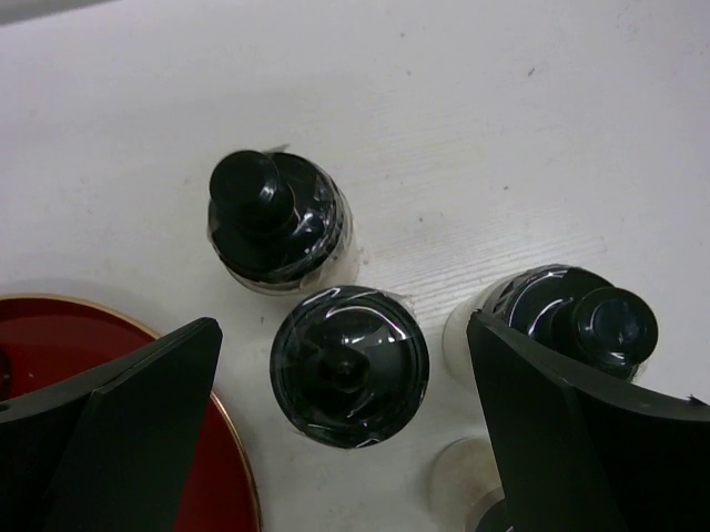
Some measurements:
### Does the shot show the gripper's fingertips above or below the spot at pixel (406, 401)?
In the shot, the gripper's fingertips are above the spot at pixel (406, 401).

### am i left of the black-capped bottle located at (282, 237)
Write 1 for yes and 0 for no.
0

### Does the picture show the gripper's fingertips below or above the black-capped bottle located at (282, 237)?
In the picture, the gripper's fingertips are below the black-capped bottle located at (282, 237).

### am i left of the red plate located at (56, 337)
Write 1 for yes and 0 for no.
0

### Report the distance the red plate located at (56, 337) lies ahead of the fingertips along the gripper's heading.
Close to 0.066 m.

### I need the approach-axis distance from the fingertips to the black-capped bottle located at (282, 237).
0.039 m along the approach axis.

